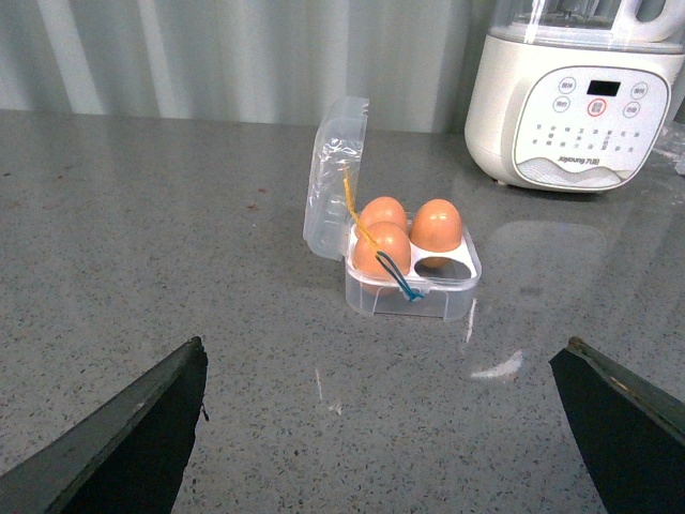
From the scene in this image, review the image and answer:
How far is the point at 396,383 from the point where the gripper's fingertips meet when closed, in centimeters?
16.8

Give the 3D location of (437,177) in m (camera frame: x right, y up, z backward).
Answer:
(0.125, 0.113, -0.560)

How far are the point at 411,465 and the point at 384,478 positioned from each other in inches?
0.62

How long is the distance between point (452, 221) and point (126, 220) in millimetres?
312

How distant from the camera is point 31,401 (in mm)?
236

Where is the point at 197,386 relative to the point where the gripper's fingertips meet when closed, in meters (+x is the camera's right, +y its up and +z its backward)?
(-0.041, -0.006, 0.007)

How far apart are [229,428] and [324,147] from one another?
167 mm

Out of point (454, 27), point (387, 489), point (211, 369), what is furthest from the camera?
point (454, 27)

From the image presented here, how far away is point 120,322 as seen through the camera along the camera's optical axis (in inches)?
11.53

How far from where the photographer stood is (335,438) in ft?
0.739

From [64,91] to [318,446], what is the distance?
0.782m

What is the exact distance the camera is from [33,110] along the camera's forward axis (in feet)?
2.428

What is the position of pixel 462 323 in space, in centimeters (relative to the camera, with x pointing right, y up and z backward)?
(8.8, -4.4, -31.0)

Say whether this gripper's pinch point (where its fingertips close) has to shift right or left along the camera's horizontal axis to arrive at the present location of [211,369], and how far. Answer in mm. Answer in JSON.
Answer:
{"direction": "left", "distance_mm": 89}

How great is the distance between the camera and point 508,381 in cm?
26.5

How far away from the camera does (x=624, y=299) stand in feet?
1.142

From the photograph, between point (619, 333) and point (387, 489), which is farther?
point (619, 333)

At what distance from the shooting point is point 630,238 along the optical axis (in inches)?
17.40

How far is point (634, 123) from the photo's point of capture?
1.474 feet

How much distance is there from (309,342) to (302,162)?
35.7 cm

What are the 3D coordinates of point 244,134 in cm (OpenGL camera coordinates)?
(-15.7, 20.8, -68.7)

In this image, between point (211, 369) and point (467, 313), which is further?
point (467, 313)

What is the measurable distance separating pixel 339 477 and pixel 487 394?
0.104 meters

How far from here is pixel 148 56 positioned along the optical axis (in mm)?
689

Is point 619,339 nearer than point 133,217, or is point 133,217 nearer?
point 619,339

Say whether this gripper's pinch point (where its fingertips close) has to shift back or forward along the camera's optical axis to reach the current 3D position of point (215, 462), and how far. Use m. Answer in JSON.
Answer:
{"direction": "forward", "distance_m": 0.110}

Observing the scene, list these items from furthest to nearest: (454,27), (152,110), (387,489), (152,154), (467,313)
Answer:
(152,110) > (454,27) > (152,154) > (467,313) > (387,489)
